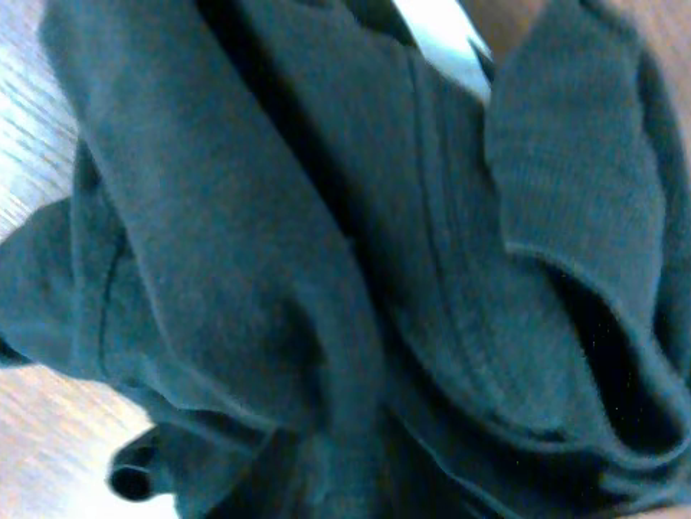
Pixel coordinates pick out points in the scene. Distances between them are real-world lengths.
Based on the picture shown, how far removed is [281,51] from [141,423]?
0.179m

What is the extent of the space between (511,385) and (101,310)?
0.108m

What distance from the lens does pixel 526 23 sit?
17.2 cm

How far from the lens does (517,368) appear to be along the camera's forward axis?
0.344 ft

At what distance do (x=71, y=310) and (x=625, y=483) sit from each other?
6.02 inches

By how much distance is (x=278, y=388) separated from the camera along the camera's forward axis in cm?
9.2

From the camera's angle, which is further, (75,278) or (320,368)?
(75,278)

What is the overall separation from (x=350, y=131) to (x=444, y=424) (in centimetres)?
7.3

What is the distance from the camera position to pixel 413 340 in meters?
0.108

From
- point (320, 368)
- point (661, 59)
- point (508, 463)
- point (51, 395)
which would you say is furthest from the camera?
point (51, 395)

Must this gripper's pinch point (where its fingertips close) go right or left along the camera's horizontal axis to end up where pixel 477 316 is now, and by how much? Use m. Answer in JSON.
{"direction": "right", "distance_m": 0.031}

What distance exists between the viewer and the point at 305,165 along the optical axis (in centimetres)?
11.1

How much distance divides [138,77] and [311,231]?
0.054 metres

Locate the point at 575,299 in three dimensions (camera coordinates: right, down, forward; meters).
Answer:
(0.051, 0.009, 0.104)

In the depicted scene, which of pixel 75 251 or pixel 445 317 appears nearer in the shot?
pixel 445 317

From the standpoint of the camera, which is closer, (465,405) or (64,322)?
(465,405)

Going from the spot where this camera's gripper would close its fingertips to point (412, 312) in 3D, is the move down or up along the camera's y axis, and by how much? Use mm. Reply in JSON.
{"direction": "up", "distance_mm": 22}

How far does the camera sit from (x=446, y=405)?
111mm

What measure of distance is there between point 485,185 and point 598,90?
0.106ft

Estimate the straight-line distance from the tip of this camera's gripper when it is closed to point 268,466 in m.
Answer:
0.030

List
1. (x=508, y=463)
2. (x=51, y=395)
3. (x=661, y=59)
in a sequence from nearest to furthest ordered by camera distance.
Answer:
(x=508, y=463)
(x=661, y=59)
(x=51, y=395)

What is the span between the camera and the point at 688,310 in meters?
0.112

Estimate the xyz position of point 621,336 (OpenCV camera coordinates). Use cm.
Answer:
(6.1, 1.7, 10.3)

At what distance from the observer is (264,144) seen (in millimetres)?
104

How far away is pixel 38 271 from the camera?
13.3 centimetres

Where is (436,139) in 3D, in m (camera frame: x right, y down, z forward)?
(0.022, -0.028, 0.111)

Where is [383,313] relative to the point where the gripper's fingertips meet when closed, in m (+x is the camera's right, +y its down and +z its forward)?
(0.010, -0.022, 0.015)
